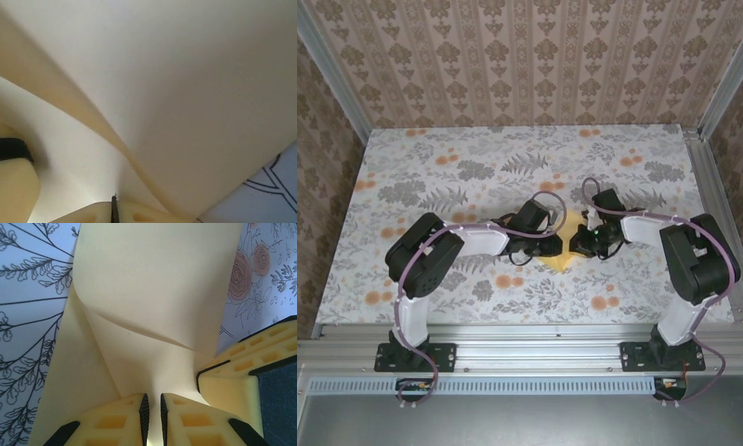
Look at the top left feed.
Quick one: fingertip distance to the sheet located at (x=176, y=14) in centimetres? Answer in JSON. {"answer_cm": 6}
